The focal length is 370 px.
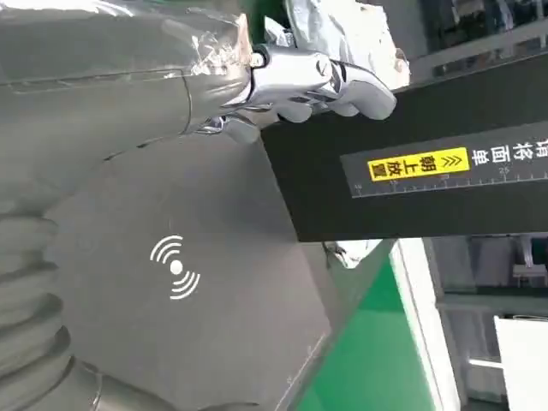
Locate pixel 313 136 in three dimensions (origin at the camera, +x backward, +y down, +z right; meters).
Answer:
(-0.368, -0.070, 0.041)

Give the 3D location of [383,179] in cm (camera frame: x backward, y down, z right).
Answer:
(-34.6, -2.5, 10.6)

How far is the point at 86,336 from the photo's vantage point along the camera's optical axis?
0.242 meters

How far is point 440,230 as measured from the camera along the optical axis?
0.336m

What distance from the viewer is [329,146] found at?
0.363 meters

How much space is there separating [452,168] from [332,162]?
11.5 centimetres

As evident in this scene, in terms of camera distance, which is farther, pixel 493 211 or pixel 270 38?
pixel 270 38

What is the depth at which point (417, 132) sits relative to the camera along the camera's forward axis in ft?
1.016

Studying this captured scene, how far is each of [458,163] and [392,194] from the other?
6.8cm

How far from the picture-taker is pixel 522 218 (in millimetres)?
291

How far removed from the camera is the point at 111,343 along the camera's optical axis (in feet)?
0.836

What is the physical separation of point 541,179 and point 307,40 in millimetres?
286

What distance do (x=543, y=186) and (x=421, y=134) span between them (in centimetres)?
10.4

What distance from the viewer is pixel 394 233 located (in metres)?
0.364

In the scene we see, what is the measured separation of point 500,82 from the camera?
0.856ft

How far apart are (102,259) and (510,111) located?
0.315 m

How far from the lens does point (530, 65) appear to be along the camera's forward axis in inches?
9.73

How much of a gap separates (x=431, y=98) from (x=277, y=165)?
176mm

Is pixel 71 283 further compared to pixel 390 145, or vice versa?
pixel 390 145

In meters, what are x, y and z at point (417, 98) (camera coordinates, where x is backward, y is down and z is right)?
(-0.298, -0.091, 0.121)
